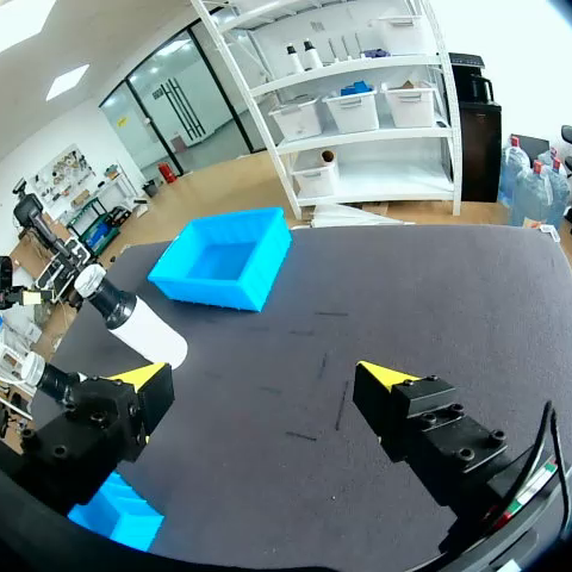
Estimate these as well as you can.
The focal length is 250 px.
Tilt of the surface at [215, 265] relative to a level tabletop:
2°
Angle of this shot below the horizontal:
46°
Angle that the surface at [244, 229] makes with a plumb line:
6°
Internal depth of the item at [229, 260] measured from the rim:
6.8 centimetres
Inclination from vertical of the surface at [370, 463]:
90°
